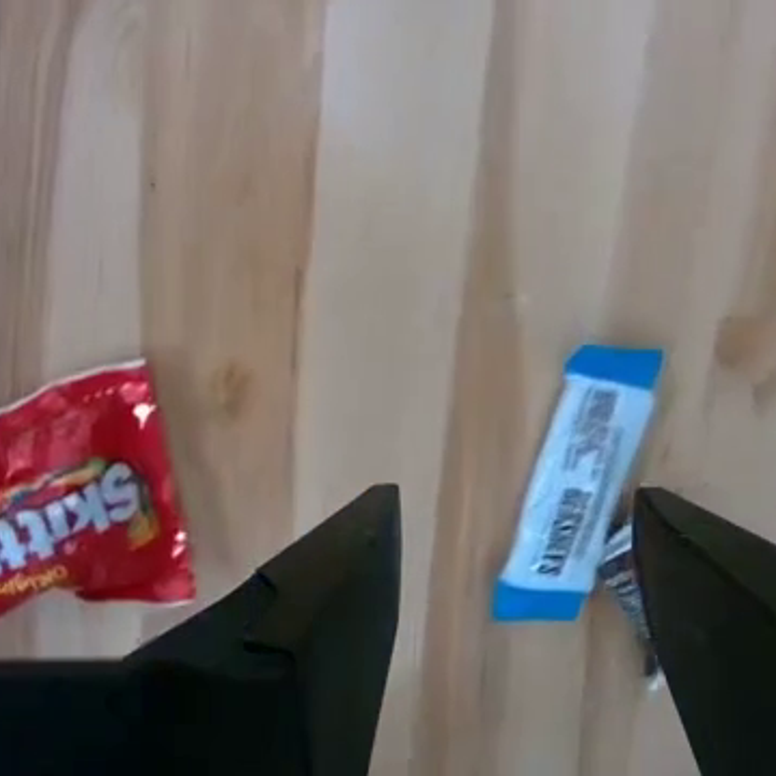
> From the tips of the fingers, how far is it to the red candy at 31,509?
12.8 centimeters
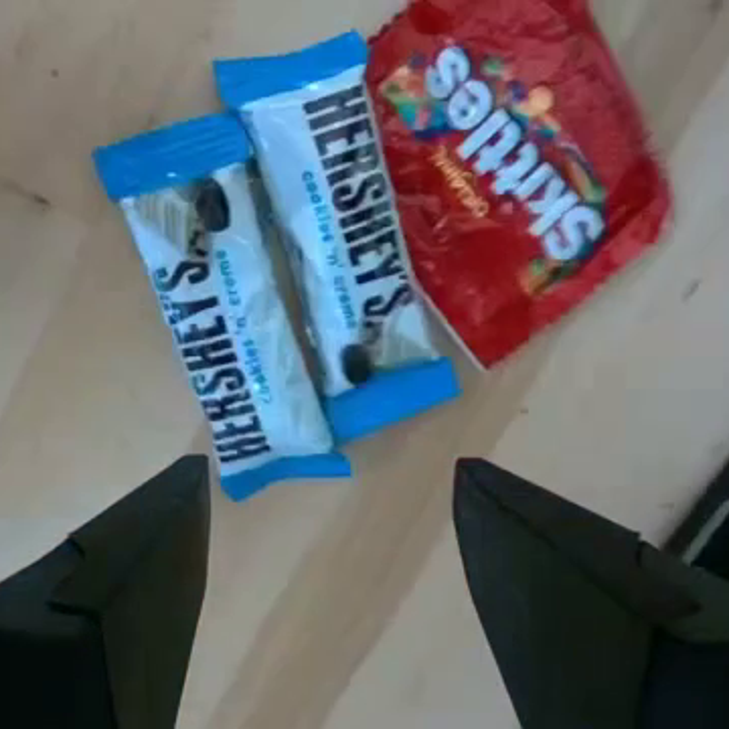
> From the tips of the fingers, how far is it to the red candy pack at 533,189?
9.3 centimeters
